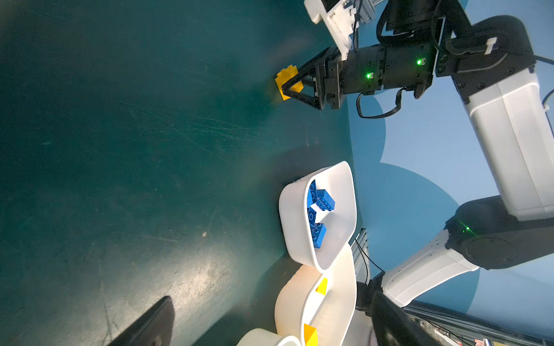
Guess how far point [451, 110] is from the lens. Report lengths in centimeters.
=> 59.1
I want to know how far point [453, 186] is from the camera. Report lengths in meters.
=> 0.616
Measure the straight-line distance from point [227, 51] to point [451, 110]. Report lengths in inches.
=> 25.6
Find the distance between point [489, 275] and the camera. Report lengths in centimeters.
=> 58.9
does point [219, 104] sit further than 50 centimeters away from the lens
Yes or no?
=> no
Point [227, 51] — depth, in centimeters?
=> 27.9
